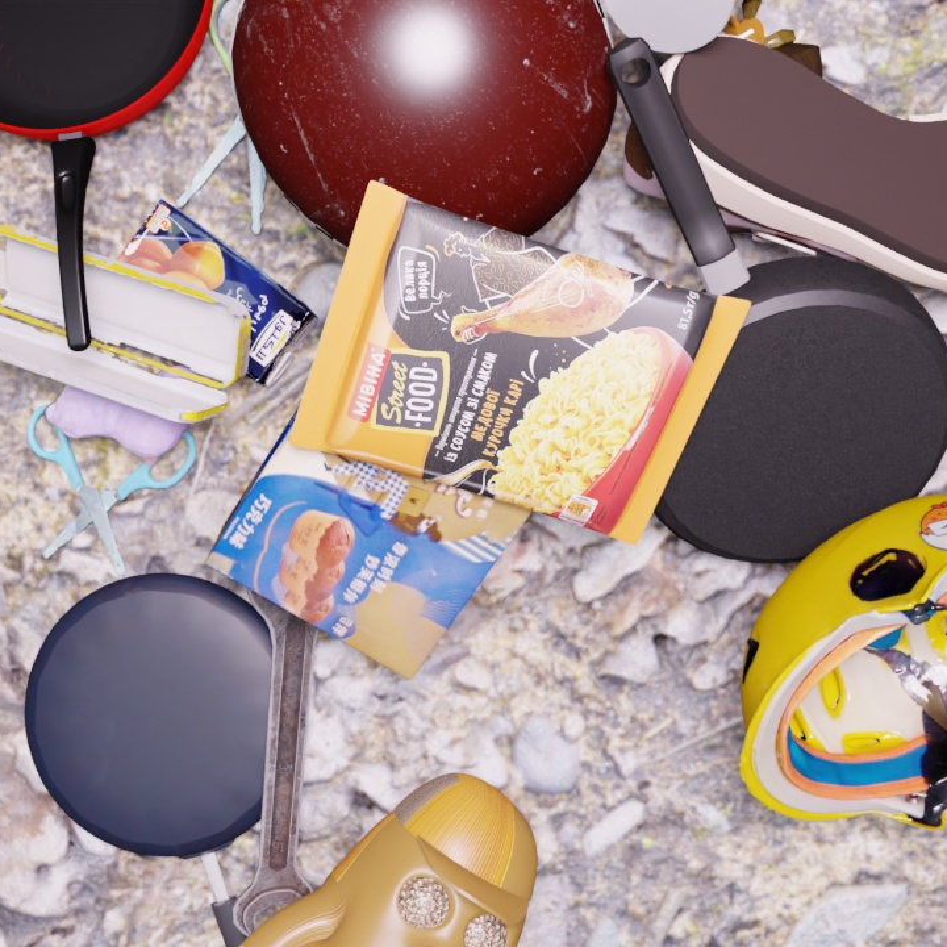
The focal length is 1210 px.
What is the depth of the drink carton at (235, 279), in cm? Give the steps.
Edges: (130, 237), (287, 357)
Actual size across the line of sight ≈ 13.4 cm
Size in pixels = √((287 − 130)² + (357 − 237)²) = 198 px
Depth = focal length × actual size ÷ size in pixels = 1210 × 13.4 ÷ 198 = 81.9 cm
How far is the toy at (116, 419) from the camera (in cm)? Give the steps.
Edges: (51, 405), (176, 446)
Actual size across the line of sight ≈ 9.0 cm
Size in pixels = √((176 − 51)² + (446 − 405)²) = 132 px
Depth = focal length × actual size ÷ size in pixels = 1210 × 9.0 ÷ 132 = 82.5 cm
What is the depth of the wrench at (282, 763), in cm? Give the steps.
Edges: (264, 599), (247, 936)
Actual size across the line of sight ≈ 22.9 cm
Size in pixels = √((264 − 247)² + (936 − 599)²) = 337 px
Depth = focal length × actual size ÷ size in pixels = 1210 × 22.9 ÷ 337 = 82.2 cm
